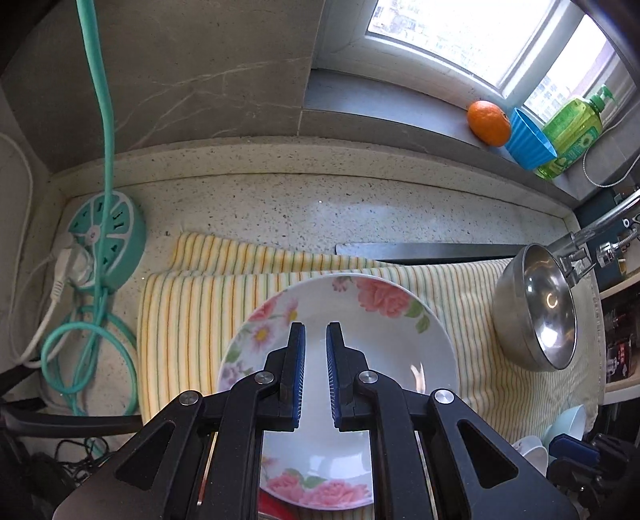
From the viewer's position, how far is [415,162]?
0.274 m

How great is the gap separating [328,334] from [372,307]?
0.258 feet

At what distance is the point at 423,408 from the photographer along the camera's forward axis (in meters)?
0.067

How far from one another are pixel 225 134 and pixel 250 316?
195 millimetres

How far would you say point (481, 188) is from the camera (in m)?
0.325

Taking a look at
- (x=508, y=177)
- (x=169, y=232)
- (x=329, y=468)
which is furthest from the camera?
(x=508, y=177)

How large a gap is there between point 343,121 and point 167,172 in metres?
0.209

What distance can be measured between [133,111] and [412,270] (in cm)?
32.8

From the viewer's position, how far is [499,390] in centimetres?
18.9

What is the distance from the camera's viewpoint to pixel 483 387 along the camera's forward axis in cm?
19.0

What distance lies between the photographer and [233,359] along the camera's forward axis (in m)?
0.141

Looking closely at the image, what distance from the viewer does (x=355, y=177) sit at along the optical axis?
297mm

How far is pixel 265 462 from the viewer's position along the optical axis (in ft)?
0.399

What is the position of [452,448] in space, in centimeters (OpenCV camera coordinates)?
(3.6, 4.8, 4.3)

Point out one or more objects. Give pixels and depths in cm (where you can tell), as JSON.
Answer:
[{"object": "soap bottle", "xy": [572, 132]}, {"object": "large steel bowl", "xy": [536, 312]}, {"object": "floral plate", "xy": [384, 304], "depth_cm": 18.0}, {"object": "yellow striped towel", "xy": [192, 304], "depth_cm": 17.6}, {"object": "round teal power strip", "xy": [108, 236], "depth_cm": 18.1}]

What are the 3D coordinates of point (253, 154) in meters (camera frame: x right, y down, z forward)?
(-0.068, -0.121, 0.241)

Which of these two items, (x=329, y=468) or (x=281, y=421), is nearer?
(x=281, y=421)

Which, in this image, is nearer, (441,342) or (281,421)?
(281,421)
